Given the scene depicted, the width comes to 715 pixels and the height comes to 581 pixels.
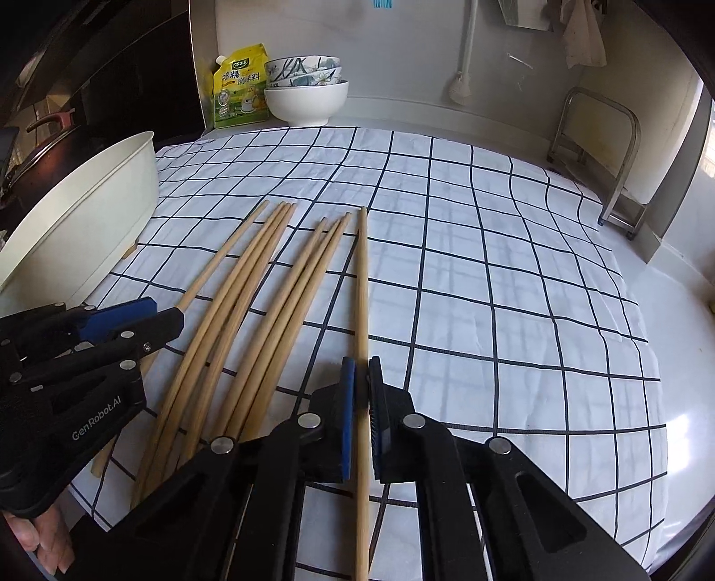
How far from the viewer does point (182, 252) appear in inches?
7.12

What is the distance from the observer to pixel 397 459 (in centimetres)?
6.7

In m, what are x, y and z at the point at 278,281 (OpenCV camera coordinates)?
(-0.050, -0.015, 0.165)

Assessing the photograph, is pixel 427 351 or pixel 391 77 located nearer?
pixel 427 351

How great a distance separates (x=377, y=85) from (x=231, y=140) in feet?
0.883

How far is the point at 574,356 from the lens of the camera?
0.433 feet

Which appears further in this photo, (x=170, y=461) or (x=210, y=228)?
(x=210, y=228)

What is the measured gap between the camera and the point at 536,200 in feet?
0.806

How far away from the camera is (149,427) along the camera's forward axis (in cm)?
10.1

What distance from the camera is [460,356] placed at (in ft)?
0.447

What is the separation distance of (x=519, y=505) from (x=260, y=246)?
0.192 meters

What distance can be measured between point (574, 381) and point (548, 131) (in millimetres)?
477

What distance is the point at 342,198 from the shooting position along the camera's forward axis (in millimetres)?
224

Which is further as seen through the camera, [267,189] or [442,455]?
[267,189]

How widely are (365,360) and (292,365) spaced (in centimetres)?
3.6

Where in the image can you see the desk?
[670, 313]

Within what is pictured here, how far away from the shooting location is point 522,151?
378mm

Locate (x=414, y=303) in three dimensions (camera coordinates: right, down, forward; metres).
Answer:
(0.032, -0.001, 0.157)
